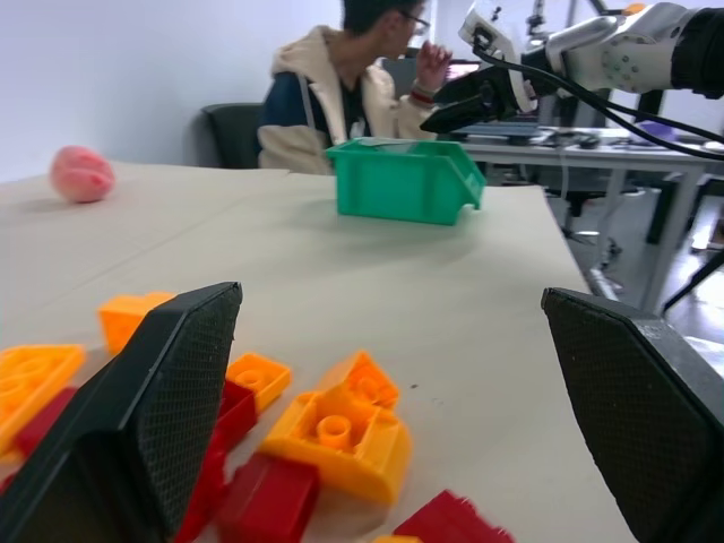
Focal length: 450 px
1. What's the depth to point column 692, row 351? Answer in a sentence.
The depth is 6.8 cm.
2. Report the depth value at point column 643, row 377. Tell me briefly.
6.8 cm from the camera.
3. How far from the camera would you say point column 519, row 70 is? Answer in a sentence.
I'd estimate 42.0 cm.
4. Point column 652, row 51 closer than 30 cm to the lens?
no
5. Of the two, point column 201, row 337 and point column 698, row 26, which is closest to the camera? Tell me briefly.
Point column 201, row 337, by the look of it.
